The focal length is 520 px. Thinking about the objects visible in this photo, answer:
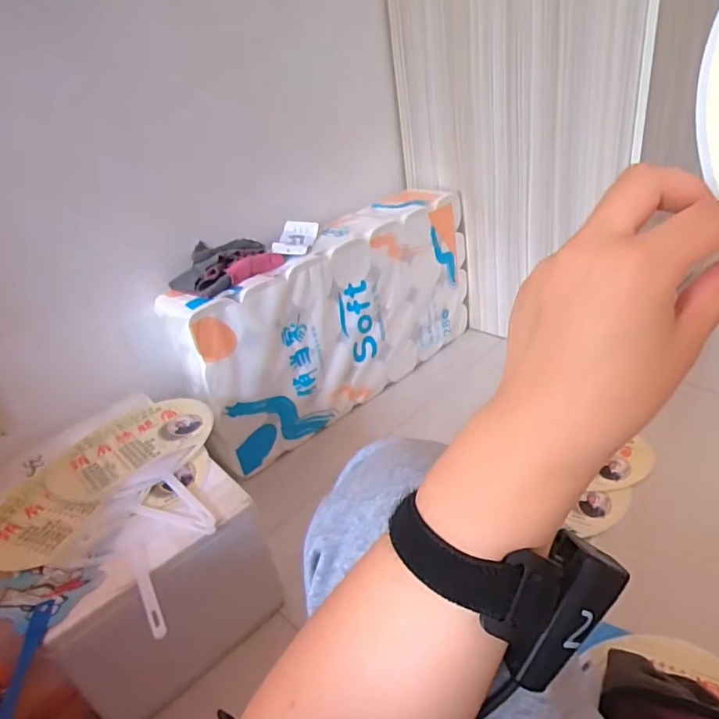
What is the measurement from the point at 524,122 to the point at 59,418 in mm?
902

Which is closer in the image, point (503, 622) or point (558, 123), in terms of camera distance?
point (503, 622)

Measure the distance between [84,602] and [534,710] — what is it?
0.47 metres

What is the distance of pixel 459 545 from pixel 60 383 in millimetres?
686

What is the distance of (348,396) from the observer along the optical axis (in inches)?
40.37

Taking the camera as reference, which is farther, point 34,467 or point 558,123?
point 558,123

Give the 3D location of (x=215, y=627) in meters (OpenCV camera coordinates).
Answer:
(-0.172, 0.320, 0.625)

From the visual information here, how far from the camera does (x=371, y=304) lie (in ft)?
3.26

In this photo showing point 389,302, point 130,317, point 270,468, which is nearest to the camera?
point 130,317

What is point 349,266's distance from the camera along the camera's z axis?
0.94 metres

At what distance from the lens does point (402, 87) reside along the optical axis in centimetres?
107.2

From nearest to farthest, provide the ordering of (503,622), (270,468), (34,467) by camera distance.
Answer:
(503,622), (34,467), (270,468)

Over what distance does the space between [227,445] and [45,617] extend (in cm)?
37.8

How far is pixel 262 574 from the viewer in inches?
26.32

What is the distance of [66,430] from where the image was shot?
0.77m

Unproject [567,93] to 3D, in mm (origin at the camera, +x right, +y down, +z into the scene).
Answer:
(341, -436, 859)

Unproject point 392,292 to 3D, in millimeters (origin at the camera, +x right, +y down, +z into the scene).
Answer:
(65, -131, 1028)

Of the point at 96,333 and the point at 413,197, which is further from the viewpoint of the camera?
the point at 413,197

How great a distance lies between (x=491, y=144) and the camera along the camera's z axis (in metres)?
0.99

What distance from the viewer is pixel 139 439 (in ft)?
2.43

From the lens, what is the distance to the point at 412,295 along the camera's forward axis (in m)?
1.07

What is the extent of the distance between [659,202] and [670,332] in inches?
2.13

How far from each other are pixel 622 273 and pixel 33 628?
596 millimetres
